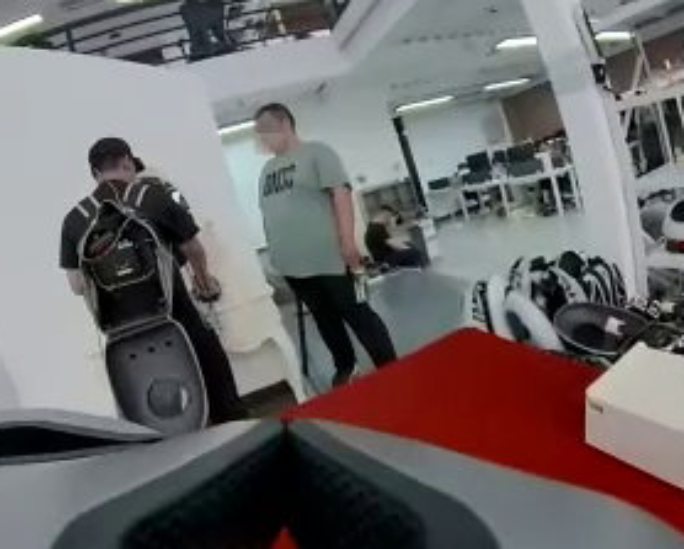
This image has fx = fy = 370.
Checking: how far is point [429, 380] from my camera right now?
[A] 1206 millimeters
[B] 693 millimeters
B
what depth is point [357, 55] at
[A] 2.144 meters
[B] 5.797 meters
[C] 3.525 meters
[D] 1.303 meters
C
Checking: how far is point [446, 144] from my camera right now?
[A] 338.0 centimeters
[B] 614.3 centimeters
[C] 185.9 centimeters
B
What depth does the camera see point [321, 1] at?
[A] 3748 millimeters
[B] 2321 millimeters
A
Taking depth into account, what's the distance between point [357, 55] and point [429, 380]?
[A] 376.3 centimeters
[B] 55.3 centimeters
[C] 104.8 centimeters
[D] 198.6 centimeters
A
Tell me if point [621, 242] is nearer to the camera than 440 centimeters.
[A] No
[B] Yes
B
